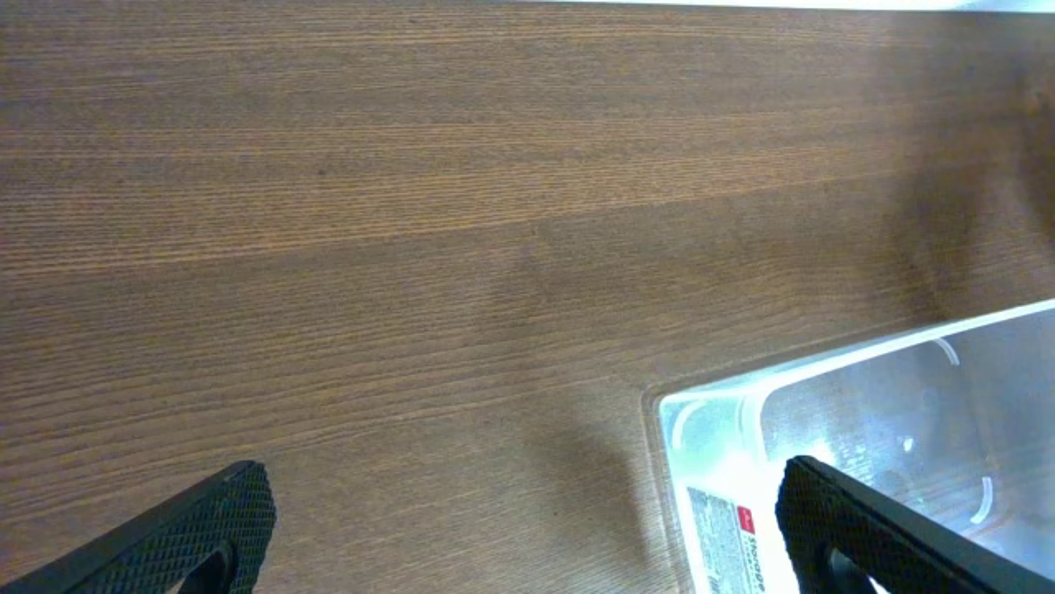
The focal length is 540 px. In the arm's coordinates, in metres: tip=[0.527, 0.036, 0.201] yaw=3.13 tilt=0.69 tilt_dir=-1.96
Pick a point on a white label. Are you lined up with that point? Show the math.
White label: at (722, 518)
Where the gripper would land if it went straight down: (413, 425)
Gap right in the picture ≈ 0.162 m
Gap up in the picture ≈ -0.048 m
Picture right, in the arm's axes = (cos(yaw), sin(yaw)) = (cos(3.13), sin(3.13)) = (-1.000, 0.012)
Picture up, in the arm's axes = (-sin(yaw), cos(yaw)) = (-0.012, -1.000)
Move = gap right × picture right + gap up × picture up = 0.162 × (-1.000, 0.012) + (-0.048) × (-0.012, -1.000) = (-0.161, 0.050) m
New position = tip + move = (0.527, 0.036) + (-0.161, 0.050) = (0.366, 0.086) m
Length of the move = √((-0.161)² + 0.050²) = 0.169 m
Lined up (within 0.02 m)? 0.169 ≥ 0.02, so no
